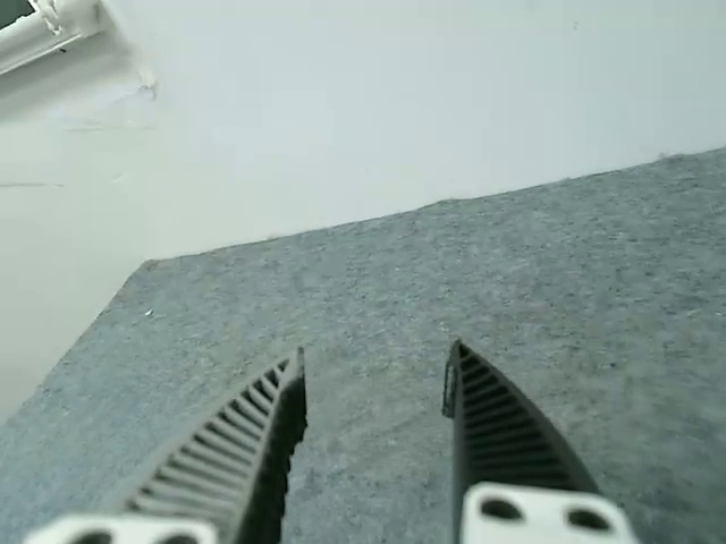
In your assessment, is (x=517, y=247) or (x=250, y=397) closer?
(x=250, y=397)

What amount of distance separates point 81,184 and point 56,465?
0.312m

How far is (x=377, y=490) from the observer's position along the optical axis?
0.280 m

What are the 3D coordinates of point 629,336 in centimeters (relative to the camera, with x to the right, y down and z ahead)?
(15.7, 3.7, 30.1)

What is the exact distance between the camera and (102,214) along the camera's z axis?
0.592 metres

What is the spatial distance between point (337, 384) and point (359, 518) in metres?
0.101

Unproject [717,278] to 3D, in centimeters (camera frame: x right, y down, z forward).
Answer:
(21.6, 0.3, 31.1)

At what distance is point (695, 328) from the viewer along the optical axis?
289 mm

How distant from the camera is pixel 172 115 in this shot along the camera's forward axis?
1.639 ft

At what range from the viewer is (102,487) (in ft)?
1.173

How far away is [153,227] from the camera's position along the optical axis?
1.931 ft

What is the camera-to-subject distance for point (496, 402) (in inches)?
4.01

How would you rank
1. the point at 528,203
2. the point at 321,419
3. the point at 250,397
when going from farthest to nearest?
the point at 528,203 → the point at 321,419 → the point at 250,397

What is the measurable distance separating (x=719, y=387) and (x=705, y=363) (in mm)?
17

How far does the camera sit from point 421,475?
277 mm

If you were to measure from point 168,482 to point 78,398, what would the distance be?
0.444 m

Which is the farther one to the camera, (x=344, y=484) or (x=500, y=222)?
(x=500, y=222)
